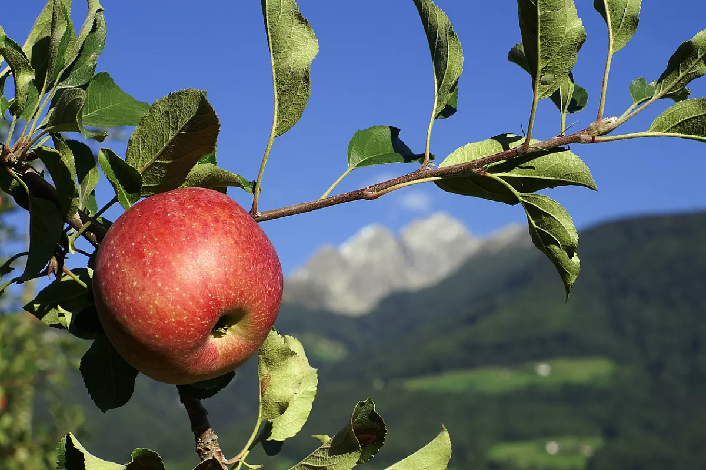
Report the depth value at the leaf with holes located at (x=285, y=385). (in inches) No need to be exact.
17
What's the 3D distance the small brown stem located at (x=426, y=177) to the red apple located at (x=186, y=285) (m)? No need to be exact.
0.11
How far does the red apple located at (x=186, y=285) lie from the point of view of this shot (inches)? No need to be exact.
15
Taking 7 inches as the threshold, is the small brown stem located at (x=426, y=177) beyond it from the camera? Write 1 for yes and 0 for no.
1
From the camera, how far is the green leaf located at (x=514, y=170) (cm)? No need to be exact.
41
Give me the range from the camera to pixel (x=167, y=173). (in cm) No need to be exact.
39
